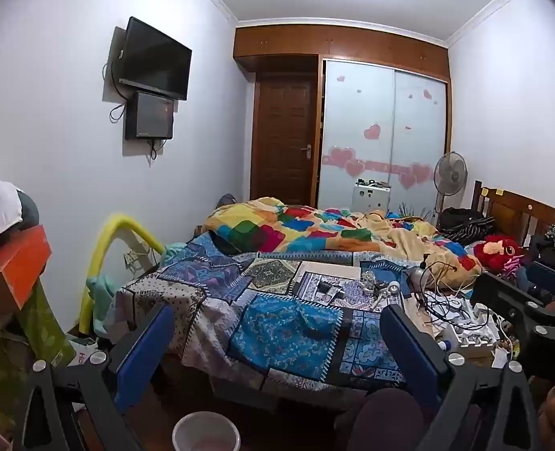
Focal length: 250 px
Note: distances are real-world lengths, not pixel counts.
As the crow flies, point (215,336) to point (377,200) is 1.96 m.
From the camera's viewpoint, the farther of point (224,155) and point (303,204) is point (303,204).
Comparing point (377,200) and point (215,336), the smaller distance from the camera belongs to point (215,336).
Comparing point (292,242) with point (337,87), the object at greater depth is point (337,87).
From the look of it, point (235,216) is 1.17 m from the camera.
